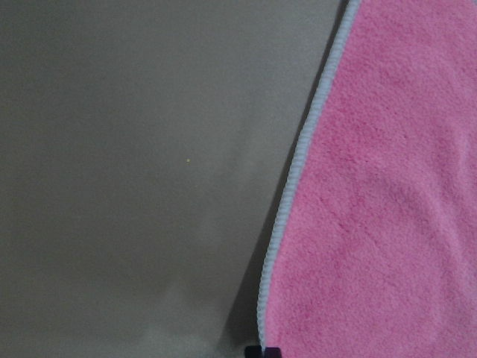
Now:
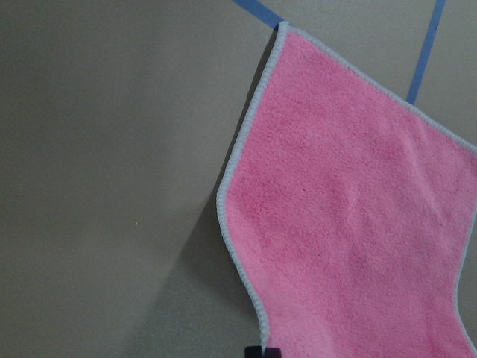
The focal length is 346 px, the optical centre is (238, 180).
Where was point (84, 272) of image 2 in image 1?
[111, 205]
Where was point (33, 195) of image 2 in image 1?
[60, 88]
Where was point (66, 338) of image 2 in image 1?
[75, 292]
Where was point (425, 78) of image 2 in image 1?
out of view
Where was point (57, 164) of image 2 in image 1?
[96, 54]
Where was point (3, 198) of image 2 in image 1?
[19, 85]
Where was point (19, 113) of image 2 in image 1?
out of view
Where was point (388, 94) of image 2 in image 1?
out of view
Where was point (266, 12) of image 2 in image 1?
out of view
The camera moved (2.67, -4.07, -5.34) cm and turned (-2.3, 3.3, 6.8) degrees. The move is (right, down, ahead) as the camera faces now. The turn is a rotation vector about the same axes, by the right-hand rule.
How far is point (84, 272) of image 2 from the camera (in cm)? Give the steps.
In image 1: (111, 205)
Lens distortion: small
Without the rotation = (111, 205) rotated by (2.3, -3.3, -6.8) degrees = (91, 208)
Disparity in y = 208 − 272 = -64 px
Pixels from centre = 208 − 180 = 28 px
Depth = (focal length × move down − pixels from centre × move ahead) ÷ disparity = (346 × (-4.07) − 28 × (-5.34)) ÷ (-64) = (-1408.22 − (-149.52)) ÷ (-64) = -1258.7 ÷ (-64) = 19.7 cm
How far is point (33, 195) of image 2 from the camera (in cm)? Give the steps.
In image 1: (60, 88)
Lens distortion: small
Without the rotation = (60, 88) rotated by (2.3, -3.3, -6.8) degrees = (21, 94)
Disparity in y = 94 − 195 = -101 px
Pixels from centre = 94 − 180 = -86 px
Depth = (focal length × move down − pixels from centre × move ahead) ÷ disparity = (346 × (-4.07) − (-86) × (-5.34)) ÷ (-101) = (-1408.22 − 459.24) ÷ (-101) = -1867.46 ÷ (-101) = 18.5 cm
